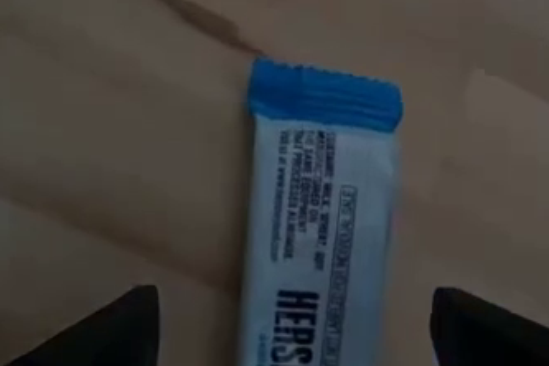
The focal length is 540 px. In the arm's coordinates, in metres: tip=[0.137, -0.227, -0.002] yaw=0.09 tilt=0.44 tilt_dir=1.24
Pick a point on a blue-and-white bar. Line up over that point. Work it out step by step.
Blue-and-white bar: at (315, 262)
Spot straight below the gripper: (303, 308)
Error right in the image ≈ 0.002 m
Error up in the image ≈ 0.009 m
Image right, in the arm's axes = (cos(yaw), sin(yaw)) = (cos(0.09), sin(0.09)) = (0.996, 0.090)
Image up, in the arm's axes = (-sin(yaw), cos(yaw)) = (-0.090, 0.996)
Move = error right × image right + error up × image up = 0.002 × (0.996, 0.090) + 0.009 × (-0.090, 0.996) = (0.001, 0.009) m
New position = tip + move = (0.137, -0.227) + (0.001, 0.009) = (0.138, -0.218) m
Length of the move = √(0.001² + 0.009²) = 0.009 m
Already lined up (within 0.02 m)? 0.009 < 0.02, so yes
